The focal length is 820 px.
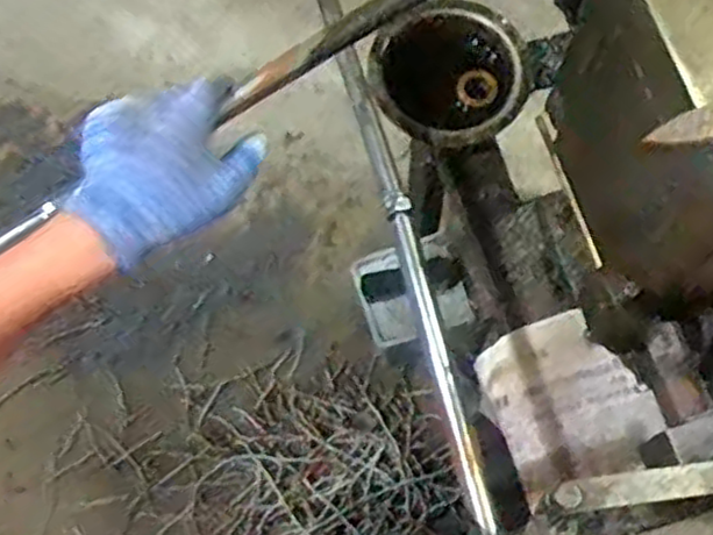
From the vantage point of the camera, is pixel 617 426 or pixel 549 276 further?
pixel 549 276

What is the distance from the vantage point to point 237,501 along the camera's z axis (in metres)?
1.322

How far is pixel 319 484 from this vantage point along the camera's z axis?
131.2 cm

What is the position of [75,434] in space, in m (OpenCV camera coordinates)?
(-0.473, 0.281, 1.377)

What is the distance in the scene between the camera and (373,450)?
1.312 metres

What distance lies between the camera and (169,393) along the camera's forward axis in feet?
4.568

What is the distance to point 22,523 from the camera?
51.92 inches

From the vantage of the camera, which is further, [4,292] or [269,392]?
[269,392]

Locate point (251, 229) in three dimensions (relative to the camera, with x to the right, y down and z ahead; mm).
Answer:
(-191, -69, 1500)

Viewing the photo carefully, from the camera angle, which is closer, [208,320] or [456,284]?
[456,284]

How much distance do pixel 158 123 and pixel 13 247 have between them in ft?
0.354

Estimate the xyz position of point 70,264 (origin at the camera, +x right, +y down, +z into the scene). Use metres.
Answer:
(-0.159, -0.002, 0.459)

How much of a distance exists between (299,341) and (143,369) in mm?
273

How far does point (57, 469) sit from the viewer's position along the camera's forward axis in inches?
53.31

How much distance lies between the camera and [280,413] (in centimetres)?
136.3

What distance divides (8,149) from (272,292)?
569 mm

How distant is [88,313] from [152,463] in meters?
0.288

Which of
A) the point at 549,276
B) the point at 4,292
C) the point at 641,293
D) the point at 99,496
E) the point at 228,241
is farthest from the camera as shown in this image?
the point at 228,241

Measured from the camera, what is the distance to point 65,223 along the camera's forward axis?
1.518 feet

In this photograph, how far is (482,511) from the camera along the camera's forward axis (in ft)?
1.556

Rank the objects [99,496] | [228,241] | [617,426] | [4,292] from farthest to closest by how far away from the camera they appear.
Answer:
[228,241]
[99,496]
[617,426]
[4,292]

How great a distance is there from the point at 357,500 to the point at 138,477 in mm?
366

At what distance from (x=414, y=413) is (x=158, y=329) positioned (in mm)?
470
